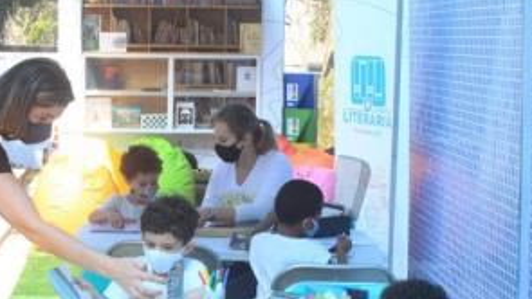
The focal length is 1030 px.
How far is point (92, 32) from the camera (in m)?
10.250
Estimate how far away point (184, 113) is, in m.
10.344
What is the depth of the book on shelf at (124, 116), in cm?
1035.9
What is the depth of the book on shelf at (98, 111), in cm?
1032.0
